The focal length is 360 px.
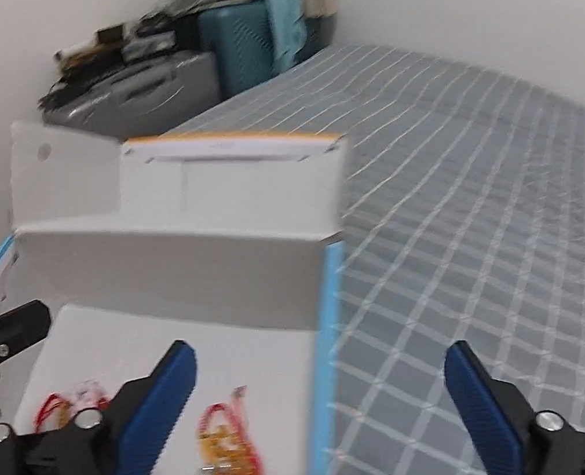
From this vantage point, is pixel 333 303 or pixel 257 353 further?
pixel 257 353

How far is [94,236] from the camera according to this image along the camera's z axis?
0.285 meters

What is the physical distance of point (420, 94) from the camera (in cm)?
82.4

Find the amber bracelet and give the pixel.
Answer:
[228, 446]

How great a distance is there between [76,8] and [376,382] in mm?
1074

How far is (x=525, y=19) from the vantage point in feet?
2.378

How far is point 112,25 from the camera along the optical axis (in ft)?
2.597

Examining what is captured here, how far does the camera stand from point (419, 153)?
628 mm

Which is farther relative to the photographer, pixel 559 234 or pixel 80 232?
pixel 559 234

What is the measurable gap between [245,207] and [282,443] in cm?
32.2

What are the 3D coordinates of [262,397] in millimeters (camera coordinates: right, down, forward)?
(-28, 137, 286)

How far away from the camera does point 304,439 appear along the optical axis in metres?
0.255

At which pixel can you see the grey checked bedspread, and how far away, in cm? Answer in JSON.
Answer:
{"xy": [547, 223], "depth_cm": 45.3}

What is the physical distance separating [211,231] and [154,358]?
0.152m

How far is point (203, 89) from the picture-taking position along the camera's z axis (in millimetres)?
878

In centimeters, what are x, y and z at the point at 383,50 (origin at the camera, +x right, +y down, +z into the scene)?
(28.2, -61.4, 102.2)

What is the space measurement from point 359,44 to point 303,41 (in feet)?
0.686

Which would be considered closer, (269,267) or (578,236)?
(269,267)

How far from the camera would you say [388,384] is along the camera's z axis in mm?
285
